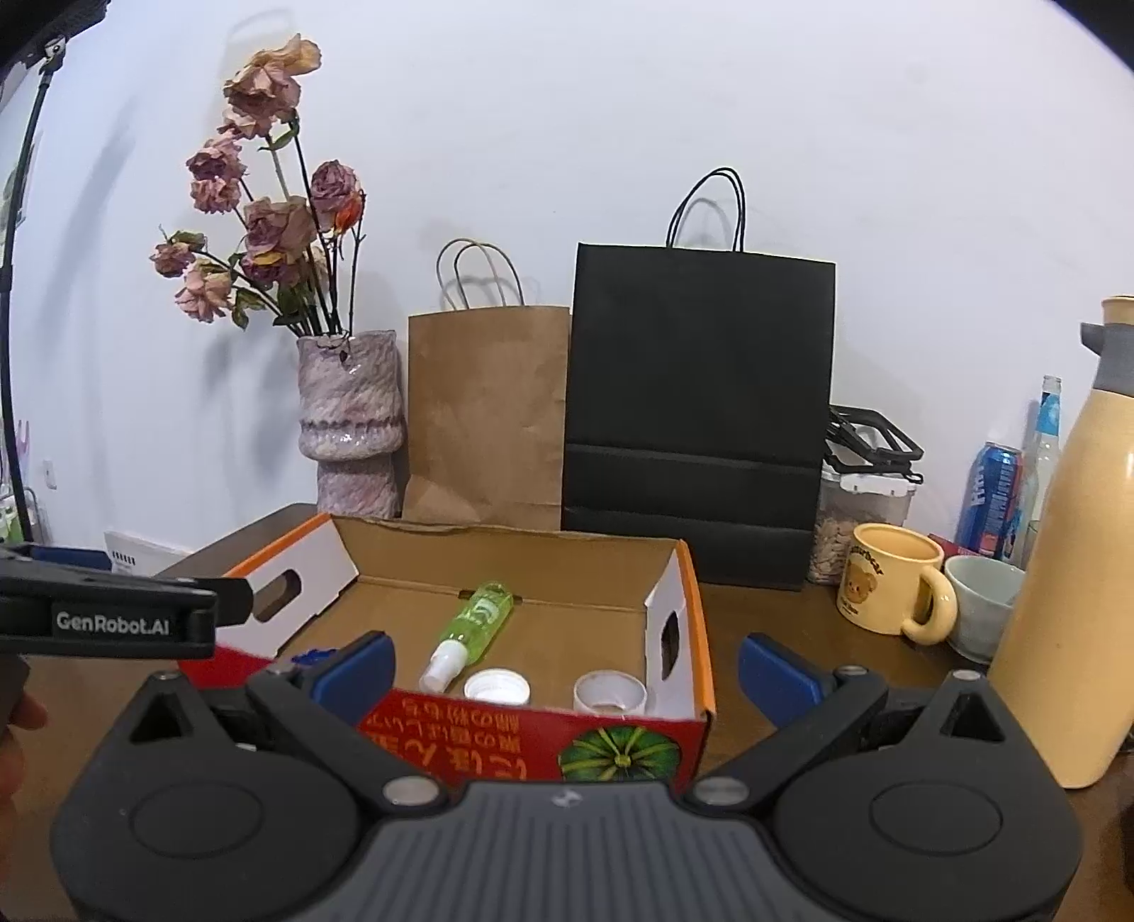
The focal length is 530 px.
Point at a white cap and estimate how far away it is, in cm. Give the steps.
Pixel: (497, 686)
Endpoints: (465, 682), (530, 690)
Size in pixels = √((530 − 465)² + (690 − 682)²) = 65 px
Real size ≈ 4.3 cm
Distance from the camera = focal length × real size ÷ size in pixels = 530 × 4.3 ÷ 65 = 35.1 cm
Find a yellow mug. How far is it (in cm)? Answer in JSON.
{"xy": [890, 589], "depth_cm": 40.3}
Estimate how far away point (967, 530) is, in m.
0.532
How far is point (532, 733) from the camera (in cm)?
23.4
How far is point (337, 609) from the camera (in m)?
0.436
